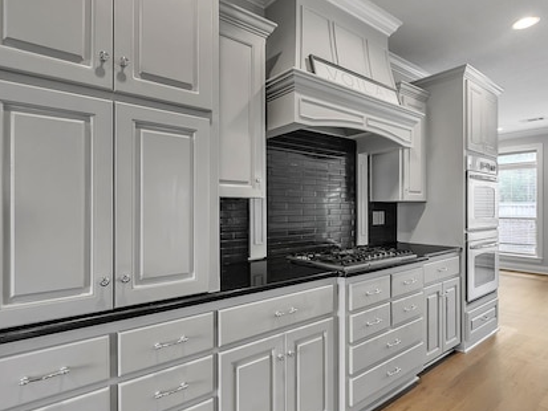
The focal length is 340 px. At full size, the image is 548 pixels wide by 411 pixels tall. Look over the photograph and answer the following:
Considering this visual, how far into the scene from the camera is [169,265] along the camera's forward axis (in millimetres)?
1364

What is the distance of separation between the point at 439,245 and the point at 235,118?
2.28 metres

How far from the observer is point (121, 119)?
1260 millimetres

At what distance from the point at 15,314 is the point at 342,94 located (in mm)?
1919

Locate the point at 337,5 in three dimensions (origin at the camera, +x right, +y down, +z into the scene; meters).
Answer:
(0.45, -1.38, 2.32)

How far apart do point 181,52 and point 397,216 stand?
9.06ft

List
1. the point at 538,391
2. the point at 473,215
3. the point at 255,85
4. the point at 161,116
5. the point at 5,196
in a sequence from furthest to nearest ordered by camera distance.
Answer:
1. the point at 473,215
2. the point at 538,391
3. the point at 255,85
4. the point at 161,116
5. the point at 5,196

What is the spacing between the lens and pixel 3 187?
1057 millimetres

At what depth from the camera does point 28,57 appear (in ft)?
3.58

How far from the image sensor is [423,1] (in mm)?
2402

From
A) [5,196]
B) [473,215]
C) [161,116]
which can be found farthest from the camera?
[473,215]

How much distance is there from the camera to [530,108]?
4.94 meters

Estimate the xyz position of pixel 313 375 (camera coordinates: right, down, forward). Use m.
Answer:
(0.22, 0.90, 1.80)

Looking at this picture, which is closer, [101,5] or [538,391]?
[101,5]

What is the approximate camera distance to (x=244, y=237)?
88.5 inches

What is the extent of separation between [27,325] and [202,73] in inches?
43.6

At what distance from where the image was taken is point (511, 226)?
6.69m

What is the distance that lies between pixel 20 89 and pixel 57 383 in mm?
942

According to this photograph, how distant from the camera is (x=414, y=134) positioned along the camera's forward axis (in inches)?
120

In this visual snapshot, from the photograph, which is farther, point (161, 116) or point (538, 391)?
point (538, 391)

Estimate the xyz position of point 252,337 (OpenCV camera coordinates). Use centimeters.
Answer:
(-9, 60, 155)

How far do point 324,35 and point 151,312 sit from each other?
2.00 m

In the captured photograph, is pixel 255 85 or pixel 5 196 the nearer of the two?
pixel 5 196
